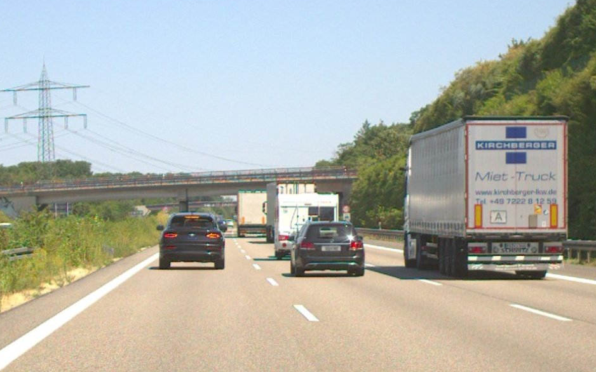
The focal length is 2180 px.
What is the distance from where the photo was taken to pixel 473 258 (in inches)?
2241

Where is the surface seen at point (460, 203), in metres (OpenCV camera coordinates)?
(4.38, 0.46, 58.86)

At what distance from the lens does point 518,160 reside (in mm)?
52897

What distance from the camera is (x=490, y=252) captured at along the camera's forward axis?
52.8m

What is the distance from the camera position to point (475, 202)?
55711 millimetres

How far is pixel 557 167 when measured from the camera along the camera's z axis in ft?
174

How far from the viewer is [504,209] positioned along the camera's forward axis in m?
52.9

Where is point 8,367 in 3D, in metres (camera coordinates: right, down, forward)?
(-2.90, 1.81, 21.72)

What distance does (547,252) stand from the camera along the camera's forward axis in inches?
2089

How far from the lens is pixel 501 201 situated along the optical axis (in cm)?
5278

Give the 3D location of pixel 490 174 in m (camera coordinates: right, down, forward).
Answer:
(4.63, -0.27, 52.47)

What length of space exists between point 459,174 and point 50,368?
3778 centimetres

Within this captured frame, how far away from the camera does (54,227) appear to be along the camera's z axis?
63263mm
